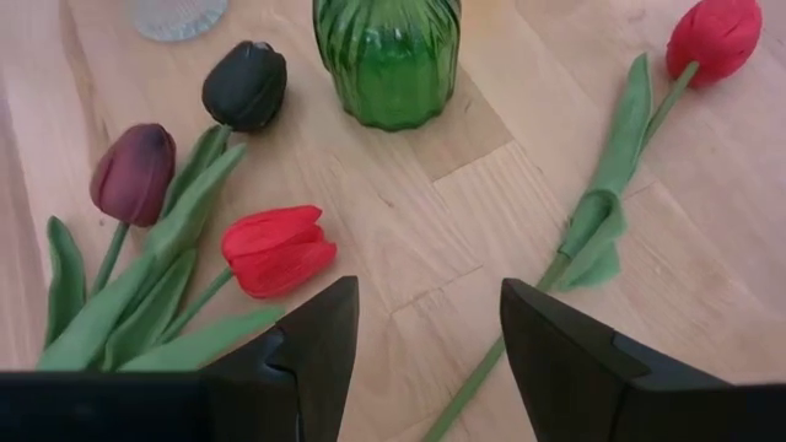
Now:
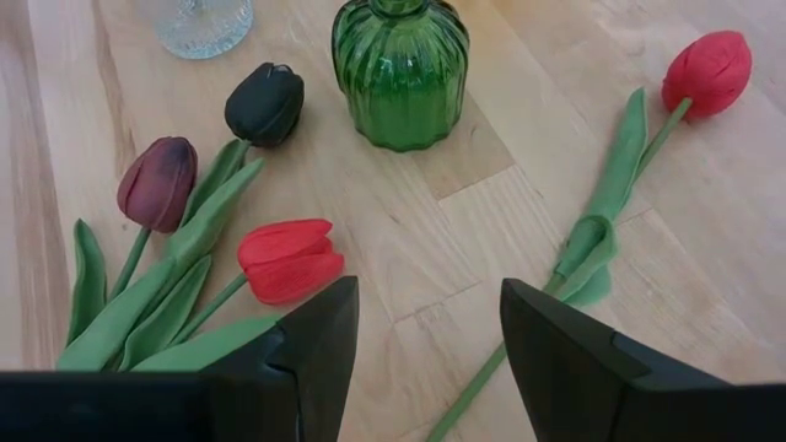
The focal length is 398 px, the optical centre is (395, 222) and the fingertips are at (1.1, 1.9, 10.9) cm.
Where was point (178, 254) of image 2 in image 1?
[159, 248]
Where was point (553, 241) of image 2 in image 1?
[556, 219]
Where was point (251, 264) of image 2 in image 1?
[236, 256]
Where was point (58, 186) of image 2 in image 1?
[28, 182]
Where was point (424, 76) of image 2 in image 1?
[414, 48]
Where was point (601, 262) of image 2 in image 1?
[607, 239]
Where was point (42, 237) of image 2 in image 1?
[13, 238]
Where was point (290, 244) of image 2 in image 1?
[278, 233]
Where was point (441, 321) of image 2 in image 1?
[441, 307]
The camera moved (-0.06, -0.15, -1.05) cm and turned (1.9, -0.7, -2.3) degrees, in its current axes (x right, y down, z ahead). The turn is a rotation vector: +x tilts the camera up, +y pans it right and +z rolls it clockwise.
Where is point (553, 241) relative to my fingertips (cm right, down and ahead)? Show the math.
In image 1: (556, 219)
Lens distortion: small
With the camera's turn undone = (556, 219) rotated by (-1.9, 0.7, 2.3) degrees = (562, 239)
Shift in x = 562 - 553 = 9 px, too small to triangulate
Estimated depth ~ 19.0 cm
Right of the camera = (x - centre x) * depth / focal length = (553 - 395) * 19.0 / 398 = 7.5 cm
Down from the camera = (y - centre y) * depth / focal length = (241 - 222) * 19.0 / 398 = 0.9 cm
From the fingertips = (right, down, depth) - fingertips = (7.5, 0.9, 19.0) - (1.1, 1.9, 10.9) = (6.4, -1.0, 8.1) cm
If I closed now, would that point be between the fingertips? no
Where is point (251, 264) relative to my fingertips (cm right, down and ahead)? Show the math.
In image 1: (236, 256)
Lens distortion: small
With the camera's turn undone = (236, 256) rotated by (-1.9, 0.7, 2.3) degrees = (240, 263)
Shift in x = 240 - 251 = -11 px
Pixels from centre = 240 - 395 = -155 px
Depth = (focal length * move right - pixels from centre * move ahead) / shift = (398 * (-0.06) - (-155) * (-1.05)) / (-11) = (-23.88 - 162.75) / (-11) = -186.63 / (-11) = 17.0 cm
Right of the camera = (x - centre x) * depth / focal length = (251 - 395) * 17.0 / 398 = -6.2 cm
Down from the camera = (y - centre y) * depth / focal length = (264 - 222) * 17.0 / 398 = 1.8 cm
From the fingertips = (right, down, depth) - fingertips = (-6.2, 1.8, 17.0) - (1.1, 1.9, 10.9) = (-7.3, -0.1, 6.1) cm
If I closed now, would that point be between the fingertips? no
